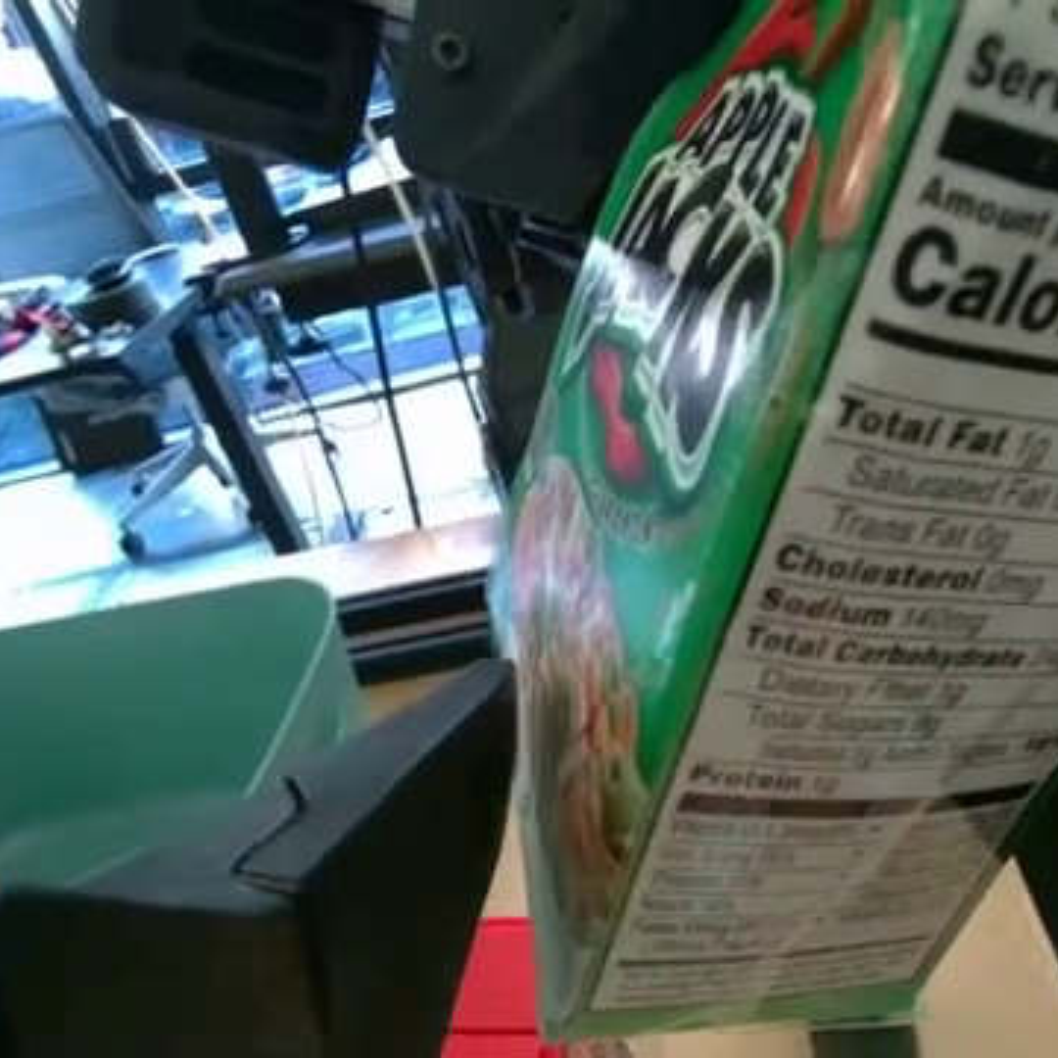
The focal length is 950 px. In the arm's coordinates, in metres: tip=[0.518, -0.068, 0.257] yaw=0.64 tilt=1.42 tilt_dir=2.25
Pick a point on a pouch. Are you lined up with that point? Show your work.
Pouch: at (891, 504)
Going straight down, the gripper lands: below the image
Error right in the image ≈ 0.014 m
Error up in the image ≈ -0.027 m, ignoring height (the point only appears above the landing spot because of the viewpoint)
Image right, in the arm's axes = (cos(yaw), sin(yaw)) = (cos(0.64), sin(0.64)) = (0.802, 0.597)
Image up, in the arm's axes = (-sin(yaw), cos(yaw)) = (-0.597, 0.802)
Move = error right × image right + error up × image up = 0.014 × (0.802, 0.597) + (-0.027) × (-0.597, 0.802) = (0.027, -0.013) m
Target = tip + move = (0.518, -0.068) + (0.027, -0.013) = (0.545, -0.081) m
Length of the move = √(0.027² + (-0.013)²) = 0.030 m
Lined up (within 0.02 m)? 0.030 ≥ 0.02, so no
